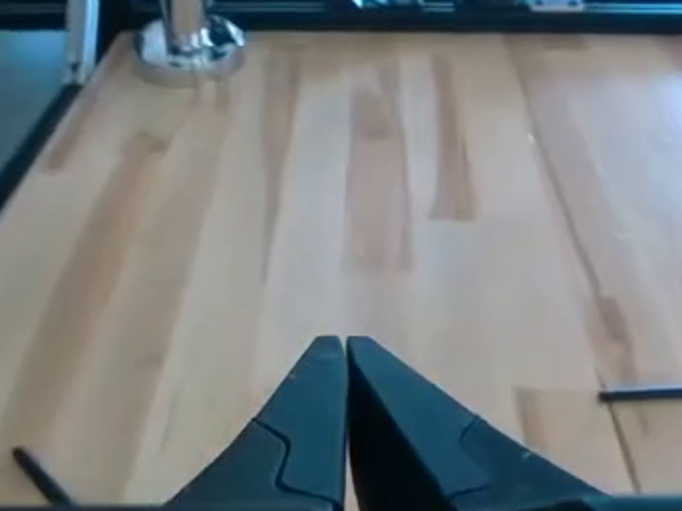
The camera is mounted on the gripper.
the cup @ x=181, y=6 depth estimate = 53.0 cm
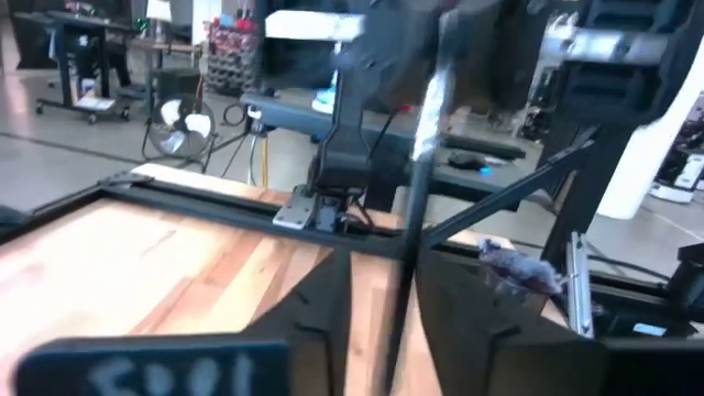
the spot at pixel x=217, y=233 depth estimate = 53.4 cm
